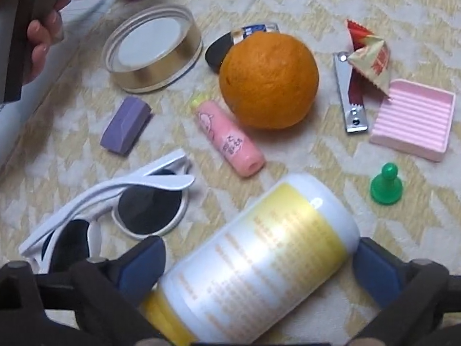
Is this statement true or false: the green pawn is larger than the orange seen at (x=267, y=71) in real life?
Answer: False.
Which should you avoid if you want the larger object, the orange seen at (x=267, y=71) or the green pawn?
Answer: The green pawn.
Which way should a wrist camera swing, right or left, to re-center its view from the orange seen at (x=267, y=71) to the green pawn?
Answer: Right.
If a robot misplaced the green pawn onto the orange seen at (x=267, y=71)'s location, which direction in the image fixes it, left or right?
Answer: Right.
